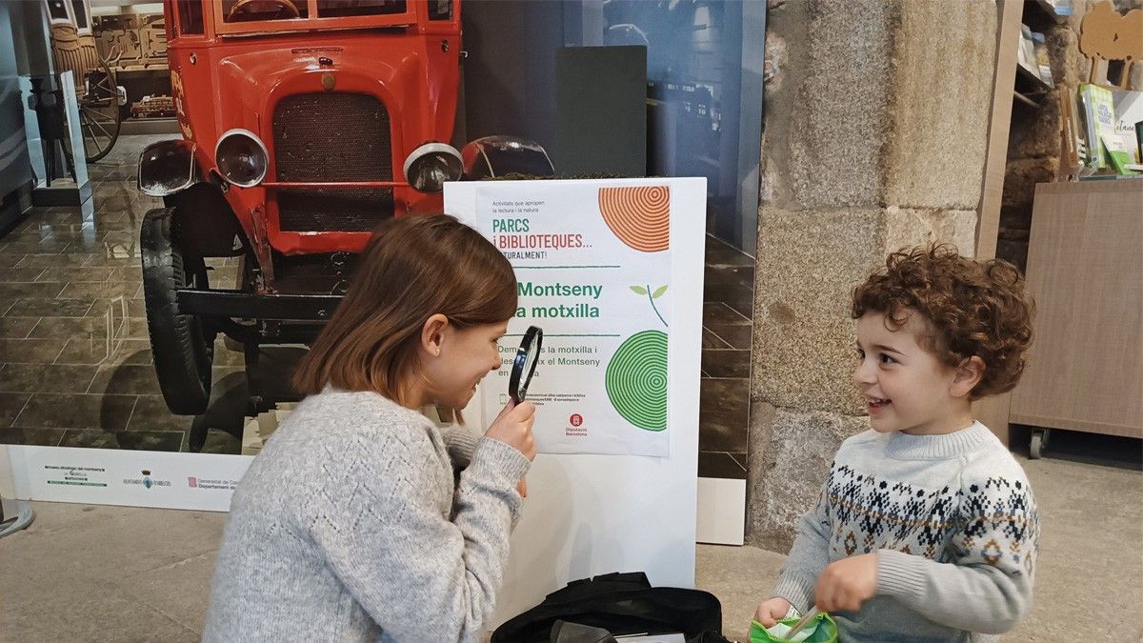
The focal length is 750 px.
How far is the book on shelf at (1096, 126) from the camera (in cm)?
334.0
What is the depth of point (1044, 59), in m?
3.18
